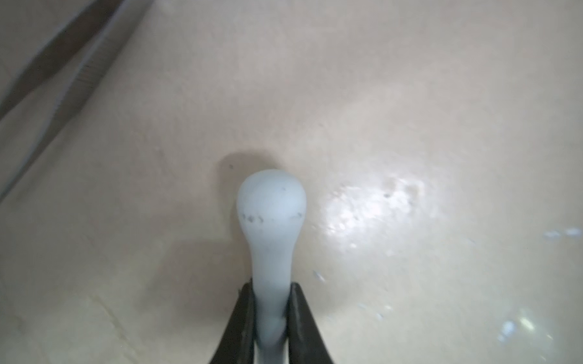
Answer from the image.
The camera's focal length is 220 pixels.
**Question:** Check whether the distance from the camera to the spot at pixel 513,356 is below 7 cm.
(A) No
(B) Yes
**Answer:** A

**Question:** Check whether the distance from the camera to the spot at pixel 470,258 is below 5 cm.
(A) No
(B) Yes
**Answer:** A

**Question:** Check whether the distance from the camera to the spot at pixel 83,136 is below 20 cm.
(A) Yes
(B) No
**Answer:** A

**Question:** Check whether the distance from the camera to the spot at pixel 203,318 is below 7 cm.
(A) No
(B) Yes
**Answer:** A

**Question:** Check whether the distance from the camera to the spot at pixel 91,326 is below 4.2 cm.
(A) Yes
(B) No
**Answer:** B

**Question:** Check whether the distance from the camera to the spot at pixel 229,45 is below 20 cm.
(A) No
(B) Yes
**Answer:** B

